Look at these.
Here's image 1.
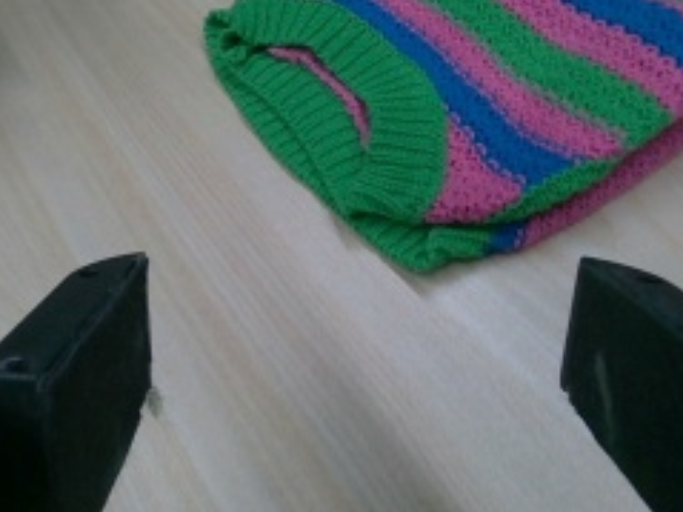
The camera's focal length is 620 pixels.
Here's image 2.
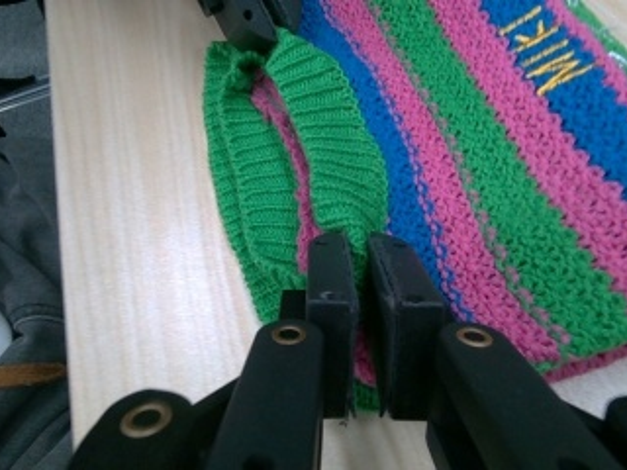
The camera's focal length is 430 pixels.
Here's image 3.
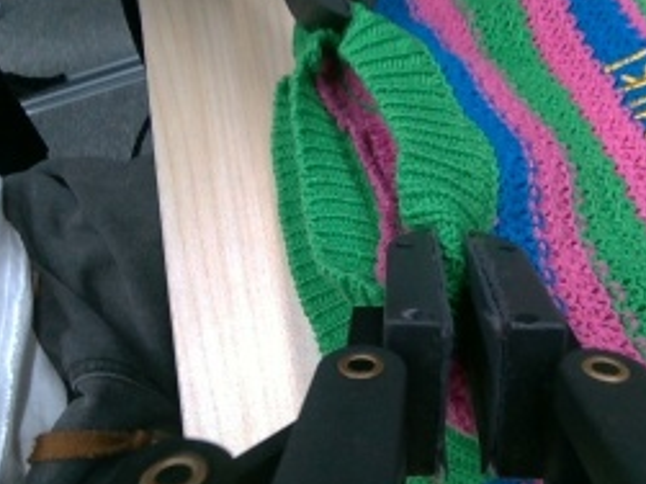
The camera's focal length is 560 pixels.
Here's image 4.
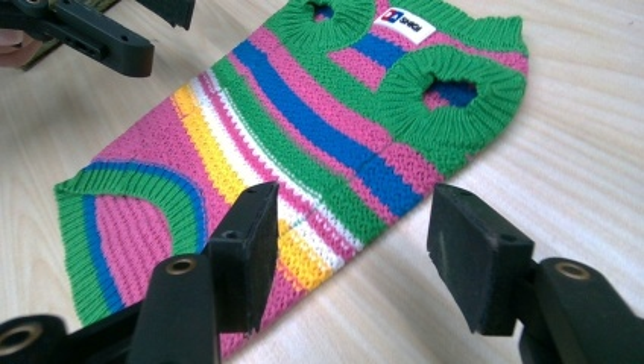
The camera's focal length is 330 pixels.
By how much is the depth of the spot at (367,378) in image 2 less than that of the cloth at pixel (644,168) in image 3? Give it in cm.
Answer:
2.6 cm
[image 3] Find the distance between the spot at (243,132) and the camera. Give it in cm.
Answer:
20.5 cm
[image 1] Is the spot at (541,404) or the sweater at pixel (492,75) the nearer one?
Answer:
the spot at (541,404)
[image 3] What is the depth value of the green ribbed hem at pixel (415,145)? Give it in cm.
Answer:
10.9 cm
